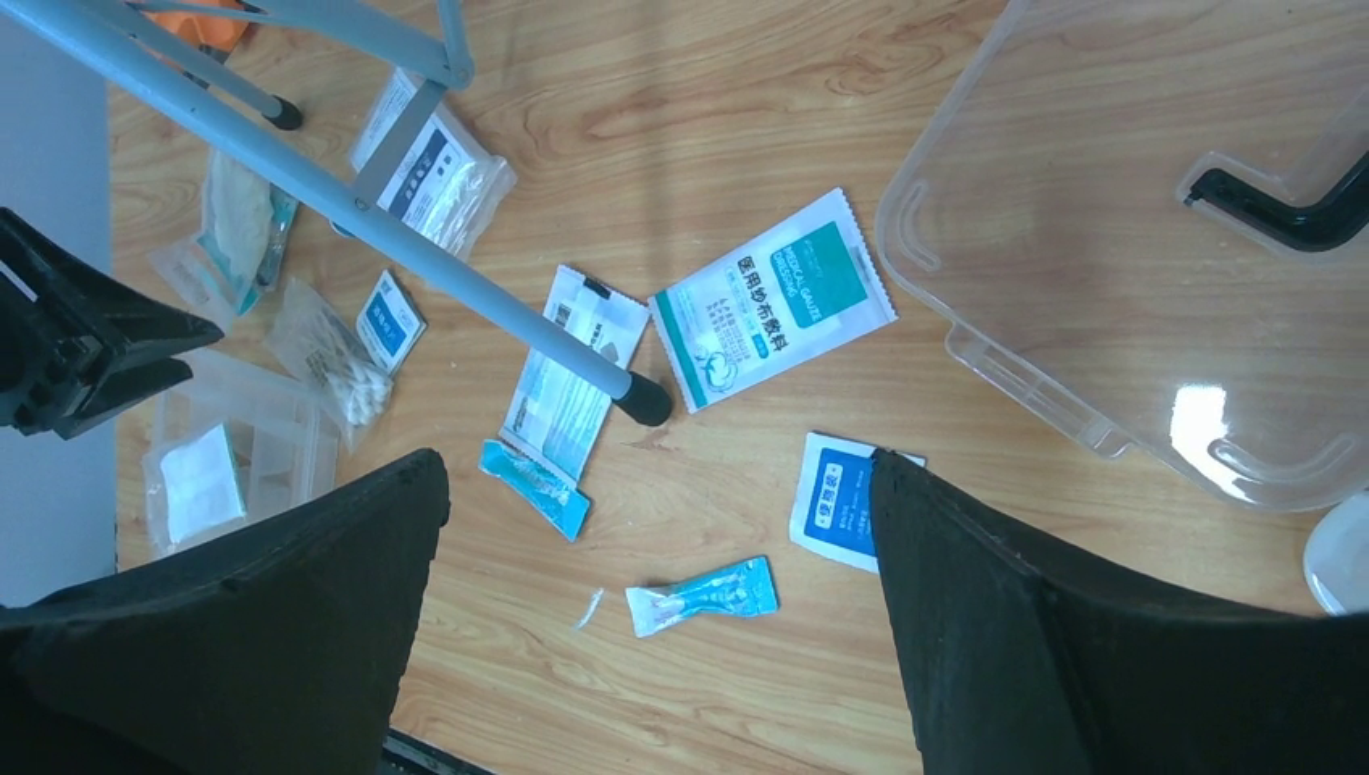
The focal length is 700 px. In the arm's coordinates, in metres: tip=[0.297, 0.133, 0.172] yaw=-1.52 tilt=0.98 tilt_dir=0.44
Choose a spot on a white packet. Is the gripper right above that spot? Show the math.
White packet: pixel (787, 297)
Going straight down, the gripper lands at: (857, 426)
Offset right in the image ≈ -0.028 m
Offset up in the image ≈ 0.054 m
Image right, in the arm's axes = (cos(yaw), sin(yaw)) = (cos(-1.52), sin(-1.52)) = (0.051, -0.999)
Image up, in the arm's axes = (-sin(yaw), cos(yaw)) = (0.999, 0.051)
Move = offset right × image right + offset up × image up = -0.028 × (0.051, -0.999) + 0.054 × (0.999, 0.051) = (0.053, 0.031) m
Target = tip + move = (0.297, 0.133) + (0.053, 0.031) = (0.350, 0.164) m
Length of the move = √(0.053² + 0.031²) = 0.061 m
Lined up (within 0.02 m)? 0.061 ≥ 0.02, so no
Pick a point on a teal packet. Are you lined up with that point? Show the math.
Teal packet: pixel (733, 590)
Going straight down, the gripper lands at: (857, 426)
Offset right in the image ≈ -0.056 m
Offset up in the image ≈ -0.075 m
Image right, in the arm's axes = (cos(yaw), sin(yaw)) = (cos(-1.52), sin(-1.52)) = (0.051, -0.999)
Image up, in the arm's axes = (-sin(yaw), cos(yaw)) = (0.999, 0.051)
Move = offset right × image right + offset up × image up = -0.056 × (0.051, -0.999) + (-0.075) × (0.999, 0.051) = (-0.078, 0.052) m
Target = tip + move = (0.297, 0.133) + (-0.078, 0.052) = (0.219, 0.185) m
Length of the move = √((-0.078)² + 0.052²) = 0.094 m
Lined up (within 0.02 m)? 0.094 ≥ 0.02, so no
